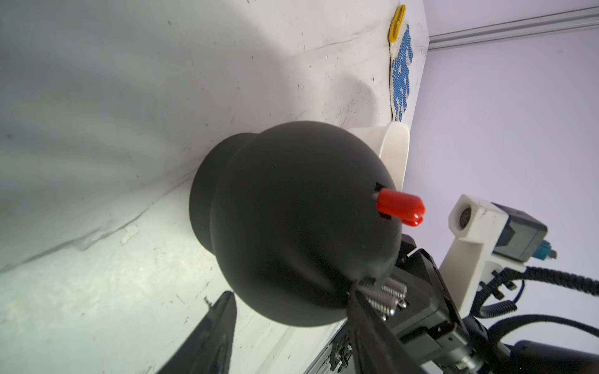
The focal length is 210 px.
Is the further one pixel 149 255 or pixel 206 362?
pixel 149 255

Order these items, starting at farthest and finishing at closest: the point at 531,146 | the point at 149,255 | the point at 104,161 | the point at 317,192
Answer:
1. the point at 531,146
2. the point at 149,255
3. the point at 104,161
4. the point at 317,192

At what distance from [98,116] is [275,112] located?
120mm

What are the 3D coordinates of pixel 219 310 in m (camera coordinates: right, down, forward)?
(-0.028, 0.044, 0.078)

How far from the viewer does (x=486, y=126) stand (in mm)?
598

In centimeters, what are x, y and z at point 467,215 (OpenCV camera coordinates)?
(14.2, 2.4, 17.2)

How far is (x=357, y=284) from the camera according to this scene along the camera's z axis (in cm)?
8.9

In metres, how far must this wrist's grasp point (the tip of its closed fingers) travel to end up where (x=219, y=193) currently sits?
0.058

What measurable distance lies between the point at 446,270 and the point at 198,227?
22.0cm

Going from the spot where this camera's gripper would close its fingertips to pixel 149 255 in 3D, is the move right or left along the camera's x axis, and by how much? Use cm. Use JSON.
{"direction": "left", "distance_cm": 8.9}

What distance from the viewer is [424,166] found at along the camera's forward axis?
693 millimetres

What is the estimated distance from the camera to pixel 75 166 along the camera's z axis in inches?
3.79

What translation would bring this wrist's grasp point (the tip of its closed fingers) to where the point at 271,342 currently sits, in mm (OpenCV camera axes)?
(-28, 128, 159)

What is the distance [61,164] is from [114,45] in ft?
0.186

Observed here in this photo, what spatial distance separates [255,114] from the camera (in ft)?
0.563

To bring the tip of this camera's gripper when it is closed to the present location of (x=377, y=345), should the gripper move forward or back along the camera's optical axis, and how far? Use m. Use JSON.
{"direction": "back", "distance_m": 0.031}

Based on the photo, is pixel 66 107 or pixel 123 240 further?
pixel 123 240

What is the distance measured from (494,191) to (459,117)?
223mm

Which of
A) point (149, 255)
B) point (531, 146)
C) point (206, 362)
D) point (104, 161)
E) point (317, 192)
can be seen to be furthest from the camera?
point (531, 146)

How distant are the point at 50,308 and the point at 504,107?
2.873 feet

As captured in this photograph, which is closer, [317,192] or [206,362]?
[206,362]

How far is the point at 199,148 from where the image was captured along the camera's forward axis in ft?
0.460

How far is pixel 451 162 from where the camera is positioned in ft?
2.126

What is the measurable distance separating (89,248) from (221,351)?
93mm

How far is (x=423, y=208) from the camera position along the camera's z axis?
0.280ft

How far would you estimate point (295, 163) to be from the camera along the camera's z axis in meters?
0.088

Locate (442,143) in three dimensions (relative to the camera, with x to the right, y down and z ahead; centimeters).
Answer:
(46.5, -12.1, 66.1)
